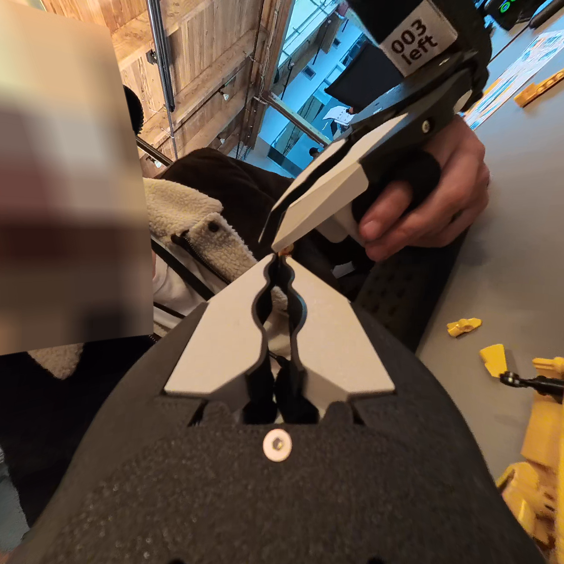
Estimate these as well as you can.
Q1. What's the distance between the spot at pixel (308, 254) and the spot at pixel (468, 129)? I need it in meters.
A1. 0.255 meters

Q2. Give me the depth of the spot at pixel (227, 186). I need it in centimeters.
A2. 35.5 centimeters

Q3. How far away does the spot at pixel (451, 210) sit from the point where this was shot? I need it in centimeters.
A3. 15.0 centimeters

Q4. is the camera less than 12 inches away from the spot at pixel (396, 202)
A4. yes

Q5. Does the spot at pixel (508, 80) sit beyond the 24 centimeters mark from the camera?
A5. yes

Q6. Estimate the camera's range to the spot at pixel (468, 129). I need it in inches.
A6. 5.9 inches

